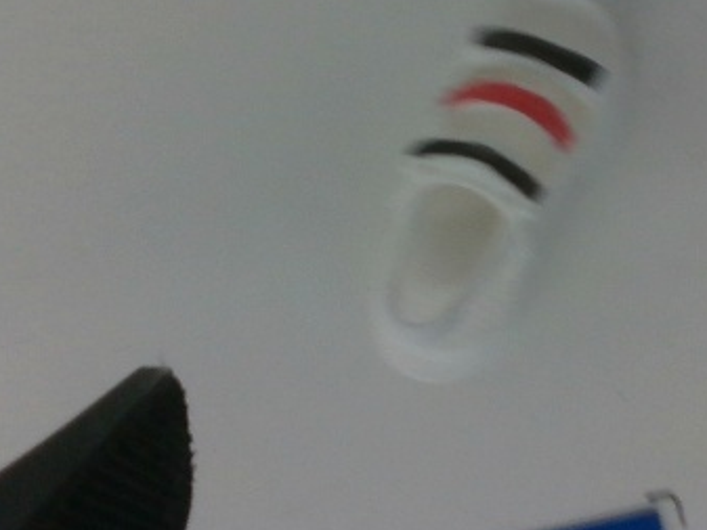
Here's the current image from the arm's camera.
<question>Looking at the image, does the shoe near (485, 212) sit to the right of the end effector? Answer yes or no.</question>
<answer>yes</answer>
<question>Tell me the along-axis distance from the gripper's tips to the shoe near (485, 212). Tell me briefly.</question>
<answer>The shoe near (485, 212): 17.1 cm.</answer>
